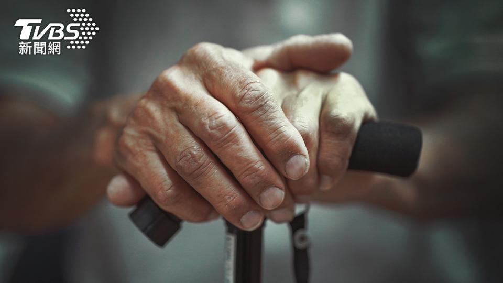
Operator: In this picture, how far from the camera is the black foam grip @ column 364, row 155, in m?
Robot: 0.309
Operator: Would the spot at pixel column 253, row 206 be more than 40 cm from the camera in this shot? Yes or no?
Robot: No
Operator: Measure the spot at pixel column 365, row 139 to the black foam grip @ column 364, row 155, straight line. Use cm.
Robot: 0.8
